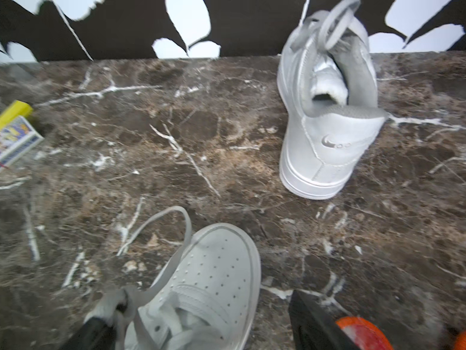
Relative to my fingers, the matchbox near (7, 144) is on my left.
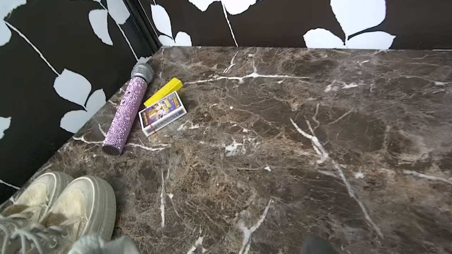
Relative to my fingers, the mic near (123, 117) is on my left.
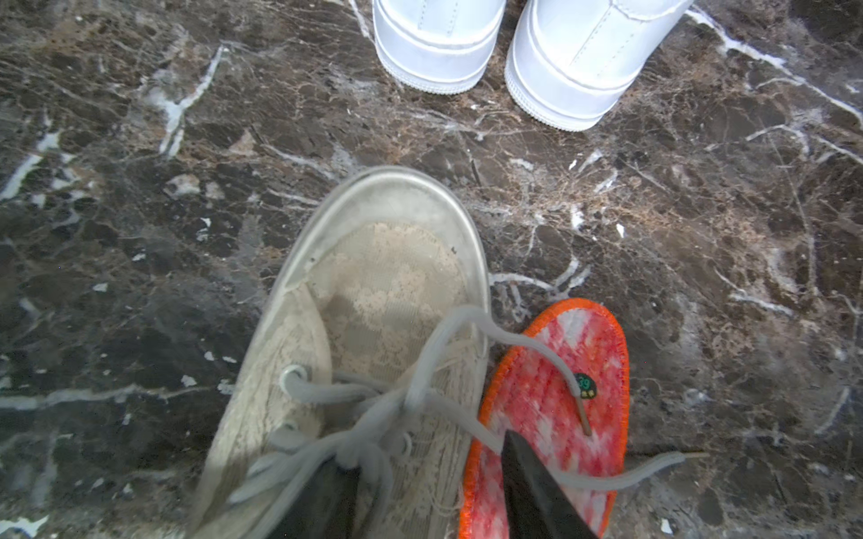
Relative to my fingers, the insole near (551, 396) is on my right.
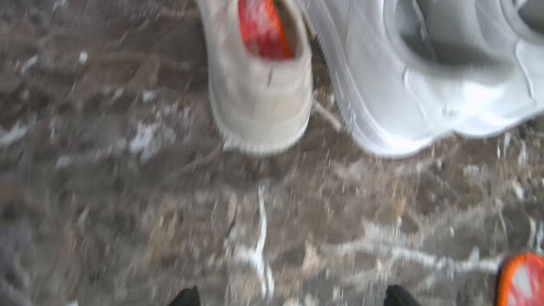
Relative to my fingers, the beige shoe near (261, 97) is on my left.
